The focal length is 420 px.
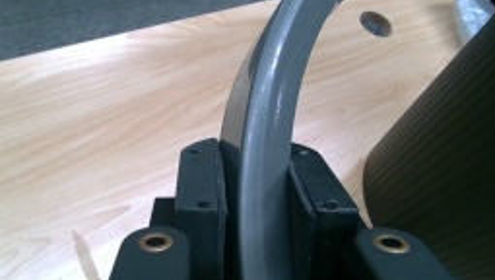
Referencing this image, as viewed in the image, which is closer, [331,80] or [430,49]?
[331,80]

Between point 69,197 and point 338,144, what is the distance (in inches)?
11.26

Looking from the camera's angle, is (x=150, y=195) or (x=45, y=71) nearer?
(x=150, y=195)

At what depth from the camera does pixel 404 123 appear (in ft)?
1.358

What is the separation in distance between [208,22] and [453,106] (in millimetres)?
299

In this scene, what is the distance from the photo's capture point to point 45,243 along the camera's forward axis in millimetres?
329

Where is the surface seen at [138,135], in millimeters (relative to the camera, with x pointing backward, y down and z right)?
(-408, -5, -108)

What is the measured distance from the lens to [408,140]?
0.392 meters

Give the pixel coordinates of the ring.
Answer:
(264, 152)

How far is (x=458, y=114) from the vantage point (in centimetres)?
33.2

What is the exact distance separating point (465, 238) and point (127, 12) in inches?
51.03

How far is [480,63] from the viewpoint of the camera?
0.320m

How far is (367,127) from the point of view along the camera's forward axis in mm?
503

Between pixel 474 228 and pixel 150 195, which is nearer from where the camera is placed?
pixel 474 228

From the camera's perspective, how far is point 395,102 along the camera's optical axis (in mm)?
539

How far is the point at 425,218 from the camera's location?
368mm

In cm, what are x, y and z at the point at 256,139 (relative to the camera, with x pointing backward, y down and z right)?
(-8.8, 0.0, 0.2)

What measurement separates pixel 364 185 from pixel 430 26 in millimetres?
324
